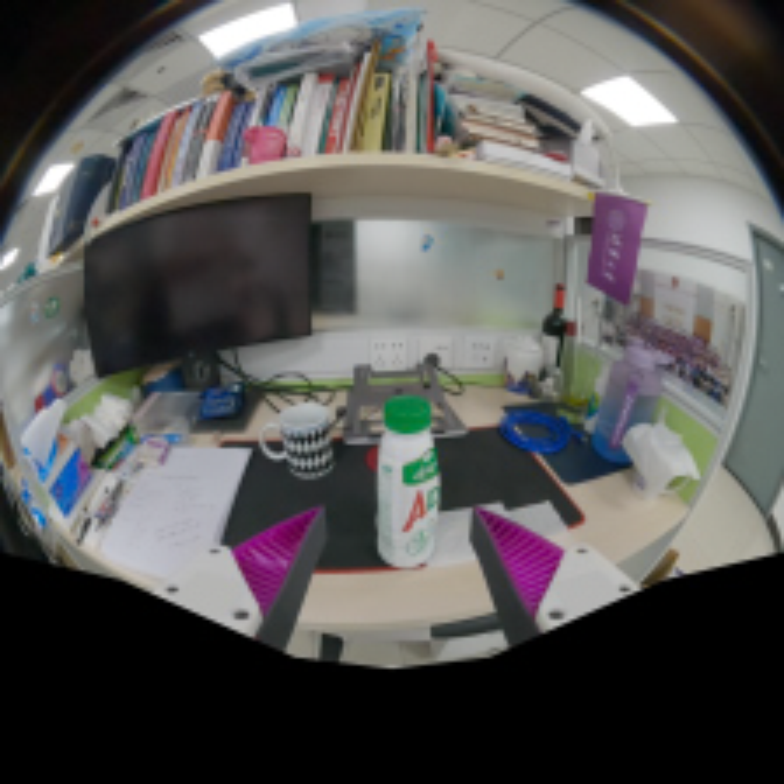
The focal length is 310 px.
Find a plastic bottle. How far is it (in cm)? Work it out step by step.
Pixel: (411, 481)
Edge pixels: (379, 481), (439, 481)
Apparent size = 439 - 379 = 60 px
Actual size ≈ 5.6 cm
Depth = focal length · actual size / apparent size = 310 · 5.6 / 60 = 28.9 cm
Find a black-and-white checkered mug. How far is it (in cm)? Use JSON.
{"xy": [302, 428], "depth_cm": 42.0}
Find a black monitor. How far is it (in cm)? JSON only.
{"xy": [215, 274], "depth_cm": 51.9}
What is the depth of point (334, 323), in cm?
72.5
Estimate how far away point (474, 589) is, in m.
0.280
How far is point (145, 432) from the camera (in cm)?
47.9
